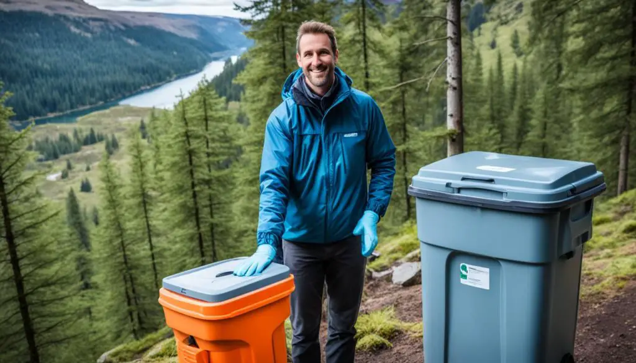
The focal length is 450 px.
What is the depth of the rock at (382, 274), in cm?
711.1
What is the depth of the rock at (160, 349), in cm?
582.4
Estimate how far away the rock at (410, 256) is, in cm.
749.6
